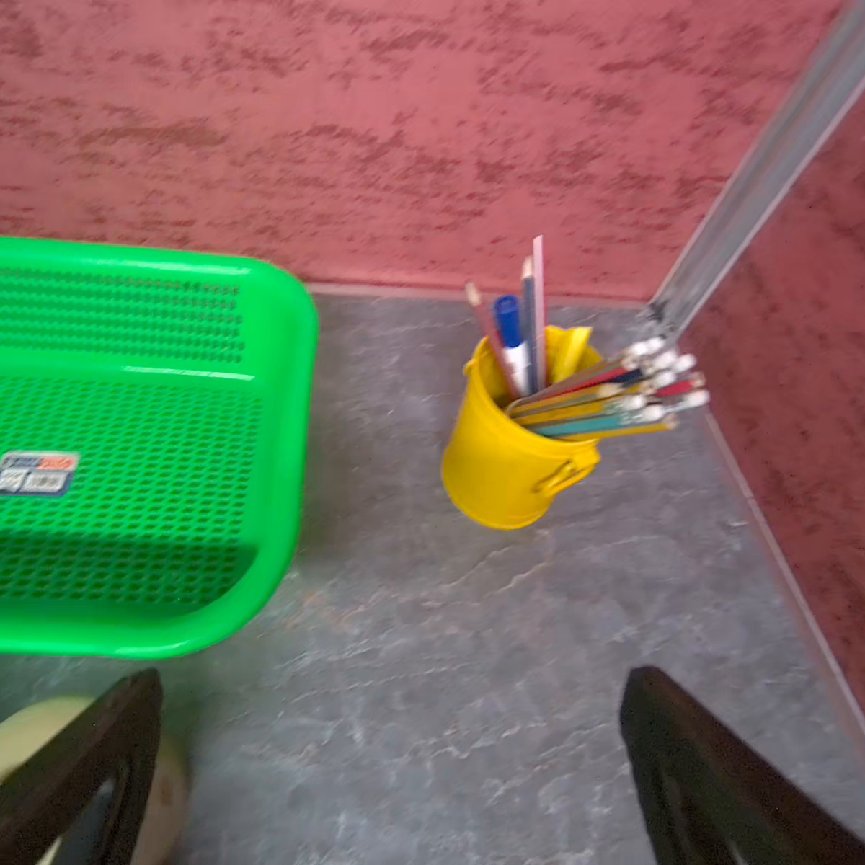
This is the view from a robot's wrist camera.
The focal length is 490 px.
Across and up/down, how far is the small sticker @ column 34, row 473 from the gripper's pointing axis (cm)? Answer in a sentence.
The in-plane displacement from the gripper axis to the small sticker @ column 34, row 473 amounts to 26.1 cm to the left and 10.4 cm down.

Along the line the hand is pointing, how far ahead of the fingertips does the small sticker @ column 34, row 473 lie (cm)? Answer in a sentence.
Counting only the direction the gripper points, the small sticker @ column 34, row 473 is ahead of the jaw tips by 24.2 cm.

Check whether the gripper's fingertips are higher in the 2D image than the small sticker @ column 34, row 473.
No.

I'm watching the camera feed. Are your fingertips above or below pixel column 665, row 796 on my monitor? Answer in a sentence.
The fingertips appear above pixel column 665, row 796 in the camera image.

